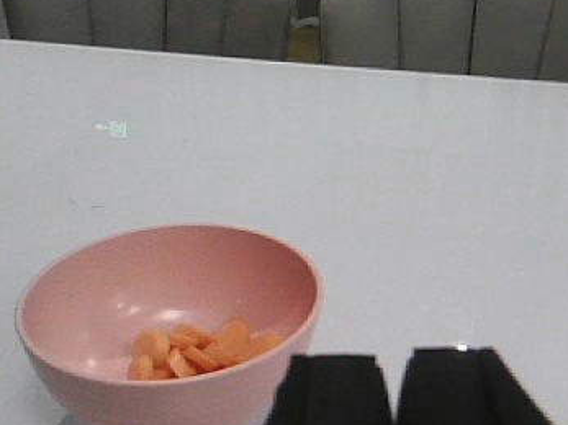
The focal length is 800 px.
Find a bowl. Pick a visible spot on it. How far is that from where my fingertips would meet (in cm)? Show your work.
Where the fingertips would meet: at (396, 412), depth ≈ 11.7 cm
Bowl: at (203, 275), depth ≈ 42.6 cm
Forward = object depth - fingertip depth = 42.6 - 11.7 = 30.9 cm
Right of the fingertips ≈ -9.4 cm
Down from the fingertips ≈ 1.2 cm
Total distance = √(forward² + right² + down²) = √(30.9² + (-9.4)² + 1.2²) = 32.3 cm
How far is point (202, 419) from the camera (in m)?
0.328
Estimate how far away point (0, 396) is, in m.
0.384
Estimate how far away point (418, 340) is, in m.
0.440
